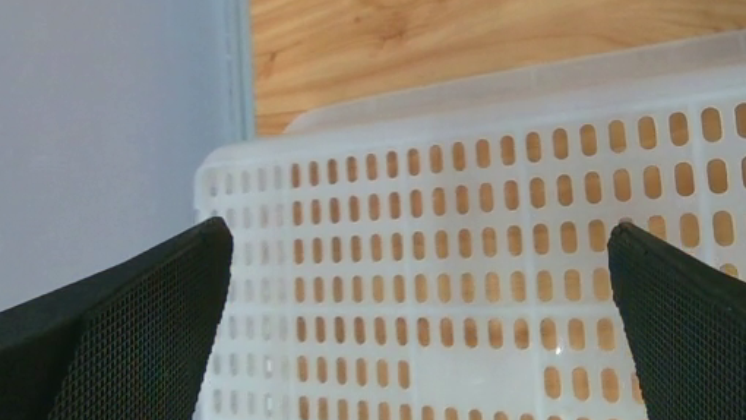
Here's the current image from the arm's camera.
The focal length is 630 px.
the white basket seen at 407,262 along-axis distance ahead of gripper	0.048 metres
